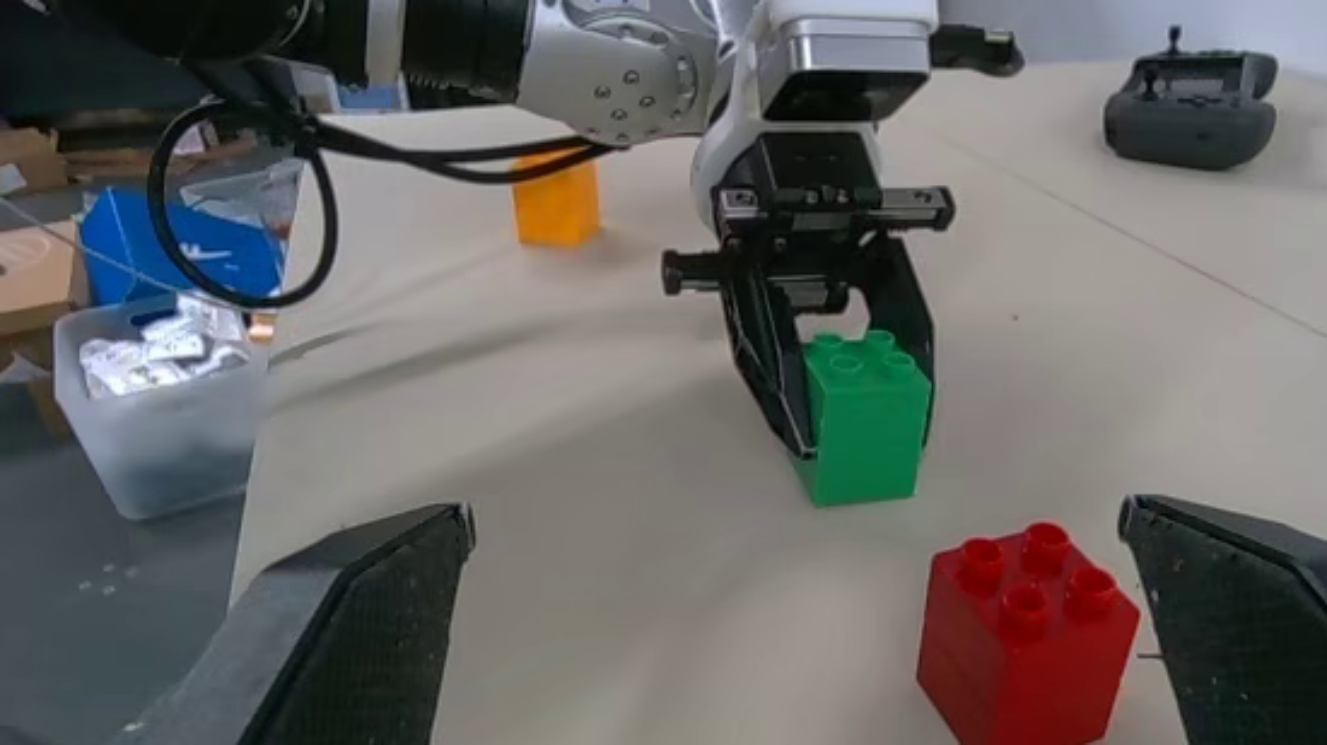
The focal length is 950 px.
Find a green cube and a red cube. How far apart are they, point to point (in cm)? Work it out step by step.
Green cube: pixel (872, 394), depth ≈ 25.8 cm
Red cube: pixel (1026, 625), depth ≈ 17.9 cm
Gap in the image plane ≈ 5.2 cm
Depth gap = 25.8 - 17.9 = 7.9 cm
Straight-line distance = sqrt(gap in the image plane^2 + depth gap^2) = sqrt(5.2^2 + 7.9^2) = 9.5 cm
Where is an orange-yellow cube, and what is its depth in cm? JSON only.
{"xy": [560, 203], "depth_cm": 44.0}
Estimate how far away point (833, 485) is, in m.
0.271
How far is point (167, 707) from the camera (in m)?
0.062
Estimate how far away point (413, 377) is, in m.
0.341
